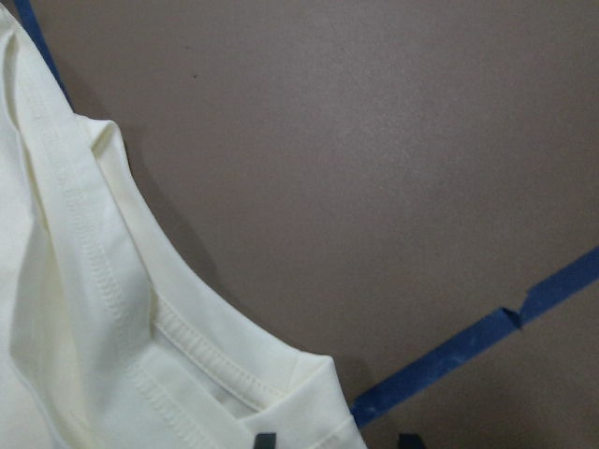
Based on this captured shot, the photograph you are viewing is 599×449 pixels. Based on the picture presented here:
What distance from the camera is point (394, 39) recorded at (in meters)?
0.22

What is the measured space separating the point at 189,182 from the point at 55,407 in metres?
0.12

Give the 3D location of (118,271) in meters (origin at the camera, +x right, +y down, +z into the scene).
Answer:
(-0.082, 0.022, 0.194)

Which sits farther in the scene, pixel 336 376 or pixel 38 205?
pixel 38 205

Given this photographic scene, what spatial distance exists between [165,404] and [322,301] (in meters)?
0.08

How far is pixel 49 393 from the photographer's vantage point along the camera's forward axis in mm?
190

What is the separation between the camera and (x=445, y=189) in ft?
0.62

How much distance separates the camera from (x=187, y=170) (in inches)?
8.71

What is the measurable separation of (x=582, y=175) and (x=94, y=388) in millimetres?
222

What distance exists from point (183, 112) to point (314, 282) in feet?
0.39

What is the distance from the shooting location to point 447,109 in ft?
0.66

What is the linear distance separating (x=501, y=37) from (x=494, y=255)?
0.11 meters

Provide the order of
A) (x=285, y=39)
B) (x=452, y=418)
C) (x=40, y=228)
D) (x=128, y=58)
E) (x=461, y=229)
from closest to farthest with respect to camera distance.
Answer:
1. (x=452, y=418)
2. (x=461, y=229)
3. (x=40, y=228)
4. (x=285, y=39)
5. (x=128, y=58)

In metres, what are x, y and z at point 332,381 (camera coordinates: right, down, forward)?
(0.012, 0.061, 0.166)

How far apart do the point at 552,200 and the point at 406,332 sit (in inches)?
3.19

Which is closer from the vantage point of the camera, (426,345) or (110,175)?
(426,345)

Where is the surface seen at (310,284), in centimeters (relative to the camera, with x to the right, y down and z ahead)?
(0.4, 2.7, 18.9)

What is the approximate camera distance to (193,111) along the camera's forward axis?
0.23 m

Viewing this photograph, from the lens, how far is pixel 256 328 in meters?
0.18

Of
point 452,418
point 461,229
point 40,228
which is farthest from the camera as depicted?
point 40,228

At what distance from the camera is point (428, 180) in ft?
0.63

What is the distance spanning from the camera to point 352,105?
0.21 meters

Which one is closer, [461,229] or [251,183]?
[461,229]
